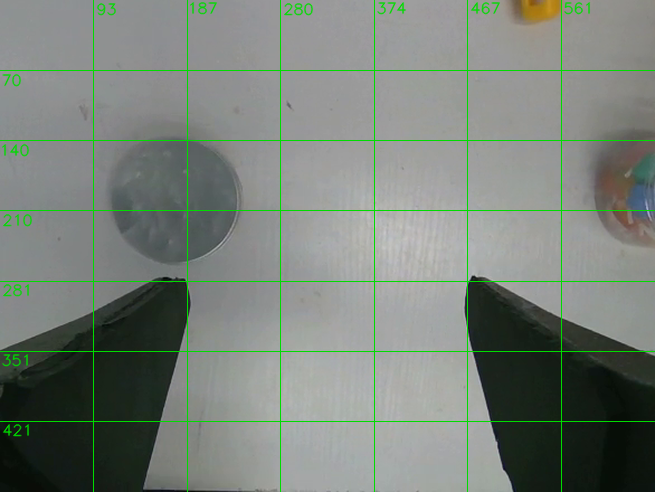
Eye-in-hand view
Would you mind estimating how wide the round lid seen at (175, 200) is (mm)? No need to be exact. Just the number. 85
